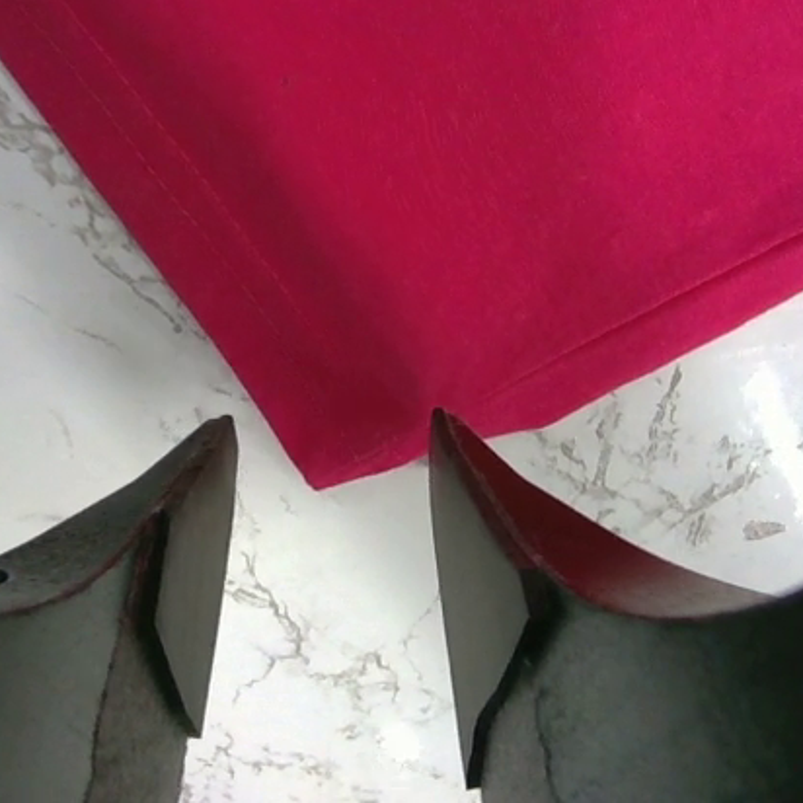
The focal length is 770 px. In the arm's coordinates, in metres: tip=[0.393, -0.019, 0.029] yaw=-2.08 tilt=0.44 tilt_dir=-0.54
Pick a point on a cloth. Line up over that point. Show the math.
Cloth: at (470, 141)
Going straight down, the gripper lands at: (327, 398)
Offset right in the picture ≈ 0.026 m
Offset up in the picture ≈ 0.054 m
Picture right, in the arm's axes = (cos(yaw), sin(yaw)) = (cos(-2.08), sin(-2.08)) = (-0.487, -0.873)
Picture up, in the arm's axes = (-sin(yaw), cos(yaw)) = (0.873, -0.487)
Move = offset right × picture right + offset up × picture up = 0.026 × (-0.487, -0.873) + 0.054 × (0.873, -0.487) = (0.034, -0.049) m
Goal = tip + move = (0.393, -0.019) + (0.034, -0.049) = (0.427, -0.068) m
Distance to move = √(0.034² + (-0.049)²) = 0.060 m
Lined up already (within 0.02 m)? 0.060 ≥ 0.02, so no
